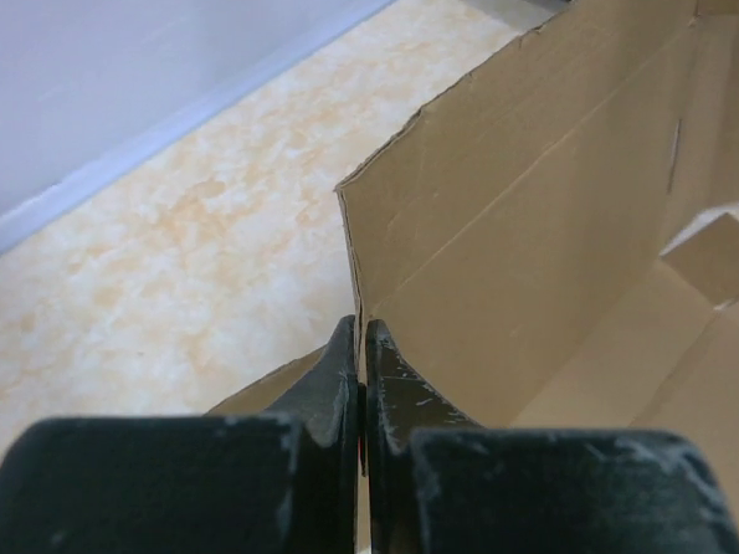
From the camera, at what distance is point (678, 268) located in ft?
1.24

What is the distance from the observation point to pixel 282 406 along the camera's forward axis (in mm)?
85

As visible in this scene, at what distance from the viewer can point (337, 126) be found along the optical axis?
1.620 ft

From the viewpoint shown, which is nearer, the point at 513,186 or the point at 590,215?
the point at 513,186

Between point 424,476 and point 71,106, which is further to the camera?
point 71,106

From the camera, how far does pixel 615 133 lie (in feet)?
0.84

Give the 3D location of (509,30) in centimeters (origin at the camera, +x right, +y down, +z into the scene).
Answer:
(15.5, -27.3, 53.1)

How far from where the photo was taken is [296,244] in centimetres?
43.6

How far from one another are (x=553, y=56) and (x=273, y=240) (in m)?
0.30

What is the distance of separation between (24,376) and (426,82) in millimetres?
468

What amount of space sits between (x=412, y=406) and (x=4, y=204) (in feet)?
1.79

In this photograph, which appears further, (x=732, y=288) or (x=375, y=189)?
(x=732, y=288)

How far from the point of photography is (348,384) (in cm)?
9.6

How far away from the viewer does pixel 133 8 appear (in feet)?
1.39

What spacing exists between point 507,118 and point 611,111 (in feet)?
0.31

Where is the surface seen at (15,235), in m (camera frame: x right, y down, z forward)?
(-0.352, -0.041, 0.474)

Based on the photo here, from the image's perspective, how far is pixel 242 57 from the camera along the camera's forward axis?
0.53 metres

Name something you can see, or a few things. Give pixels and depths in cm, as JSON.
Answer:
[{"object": "panel", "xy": [547, 220], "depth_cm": 24.0}]
